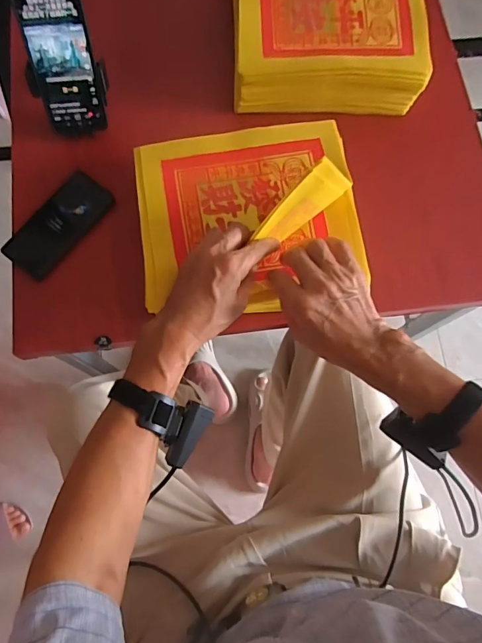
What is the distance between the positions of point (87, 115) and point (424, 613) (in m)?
0.69

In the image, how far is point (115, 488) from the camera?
33.7 cm

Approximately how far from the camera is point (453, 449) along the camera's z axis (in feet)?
1.29

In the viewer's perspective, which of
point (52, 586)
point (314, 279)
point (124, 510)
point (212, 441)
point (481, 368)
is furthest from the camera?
point (481, 368)

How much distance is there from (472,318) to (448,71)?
0.71 metres

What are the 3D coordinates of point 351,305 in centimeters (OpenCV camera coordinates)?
(11.1, -1.5, 42.6)

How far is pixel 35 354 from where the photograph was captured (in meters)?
0.52

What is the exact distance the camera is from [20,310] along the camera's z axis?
52.8 centimetres

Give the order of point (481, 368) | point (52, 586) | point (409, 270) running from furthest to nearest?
point (481, 368) → point (409, 270) → point (52, 586)

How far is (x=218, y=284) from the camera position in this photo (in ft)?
1.38

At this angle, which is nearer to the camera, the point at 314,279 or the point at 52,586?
the point at 52,586

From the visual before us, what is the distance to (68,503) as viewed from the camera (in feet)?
1.07

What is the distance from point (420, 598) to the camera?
351 mm

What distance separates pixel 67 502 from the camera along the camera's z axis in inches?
12.93

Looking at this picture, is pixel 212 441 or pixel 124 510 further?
pixel 212 441

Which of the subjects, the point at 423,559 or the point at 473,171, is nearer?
the point at 423,559

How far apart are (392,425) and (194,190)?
36.5 cm

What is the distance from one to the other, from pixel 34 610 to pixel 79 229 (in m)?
0.45

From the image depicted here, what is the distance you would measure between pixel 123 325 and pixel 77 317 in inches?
2.50

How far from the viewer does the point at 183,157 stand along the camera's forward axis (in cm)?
54.5

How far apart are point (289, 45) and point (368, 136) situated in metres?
0.18

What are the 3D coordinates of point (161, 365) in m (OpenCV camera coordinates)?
(-0.078, 0.044, 0.392)

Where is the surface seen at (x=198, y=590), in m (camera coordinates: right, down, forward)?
(-0.049, 0.307, 0.441)
